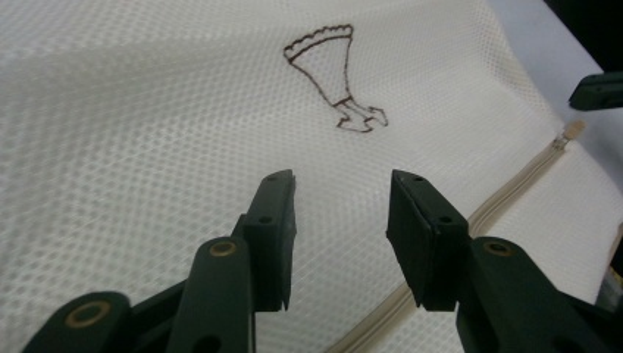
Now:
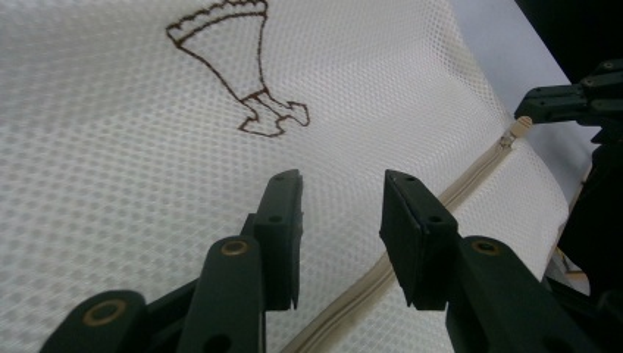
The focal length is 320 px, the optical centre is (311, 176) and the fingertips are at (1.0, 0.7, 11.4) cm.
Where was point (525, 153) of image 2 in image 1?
[579, 155]
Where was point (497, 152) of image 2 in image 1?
[551, 153]
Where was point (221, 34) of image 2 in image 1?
[320, 53]
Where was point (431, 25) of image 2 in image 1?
[481, 42]
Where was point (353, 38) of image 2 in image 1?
[415, 52]
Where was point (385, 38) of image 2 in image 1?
[442, 52]
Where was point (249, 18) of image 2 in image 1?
[339, 40]
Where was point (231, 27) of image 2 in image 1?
[328, 47]
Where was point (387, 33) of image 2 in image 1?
[443, 47]
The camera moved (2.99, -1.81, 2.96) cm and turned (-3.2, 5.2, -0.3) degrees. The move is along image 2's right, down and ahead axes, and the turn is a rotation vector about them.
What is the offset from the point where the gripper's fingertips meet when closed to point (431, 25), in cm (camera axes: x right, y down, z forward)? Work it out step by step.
In image 1: (481, 42)
Lens distortion: small, but there's too little parallax to triangulate reliably
Depth ~ 24.9 cm
Right of the camera ~ 9.4 cm
Down from the camera ~ -11.9 cm
From the fingertips = (right, down, depth) - fingertips = (9.4, -11.9, 24.9) - (1.0, 0.7, 11.4) = (8.4, -12.6, 13.5) cm
Between the fingers? no
